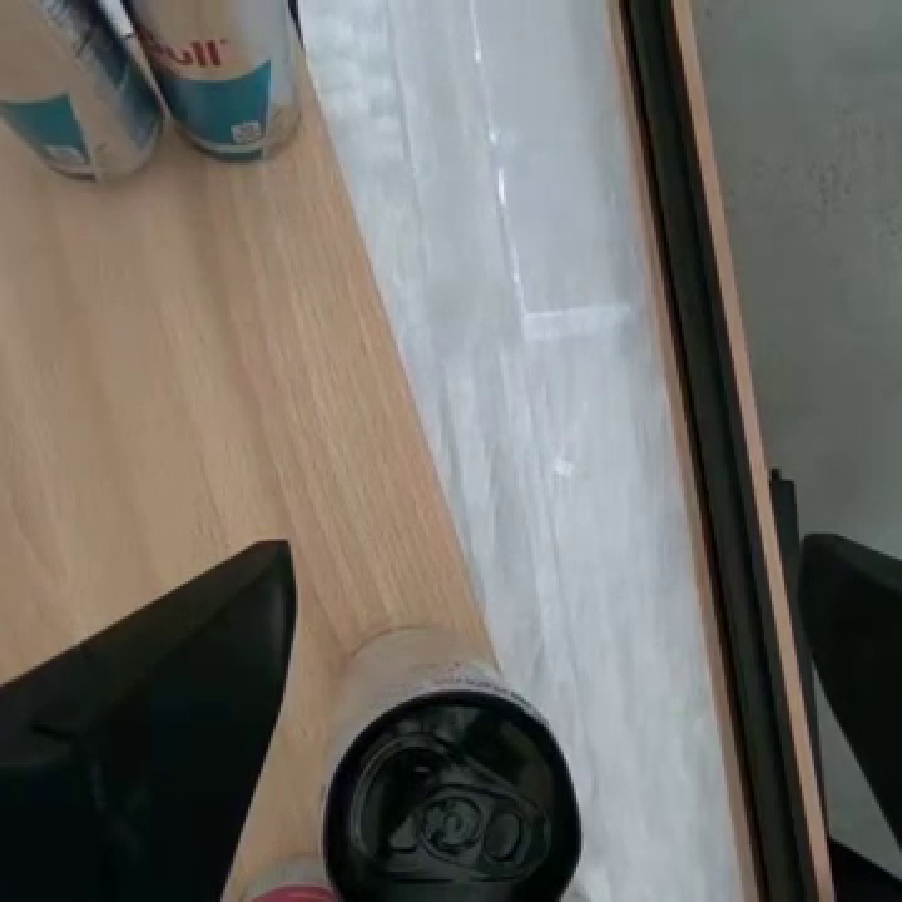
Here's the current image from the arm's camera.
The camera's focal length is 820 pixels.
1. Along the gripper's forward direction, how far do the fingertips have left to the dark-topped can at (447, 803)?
3.2cm.
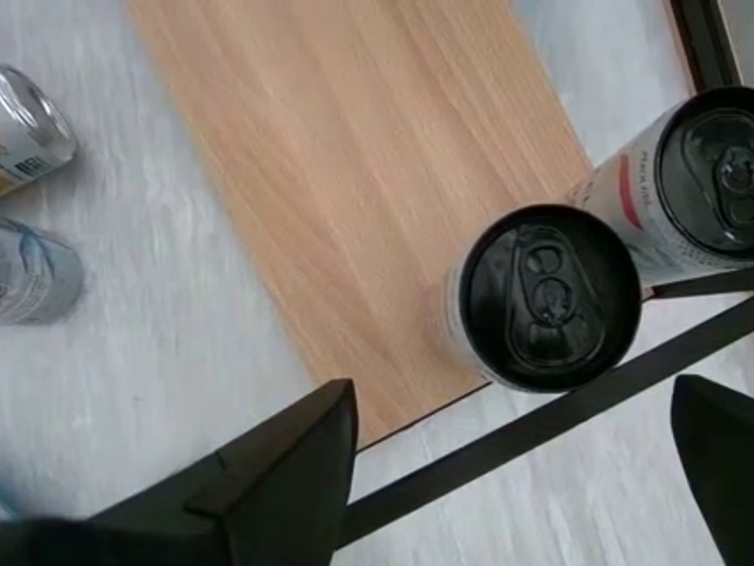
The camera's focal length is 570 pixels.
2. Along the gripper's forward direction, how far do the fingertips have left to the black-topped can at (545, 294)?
6.0cm.
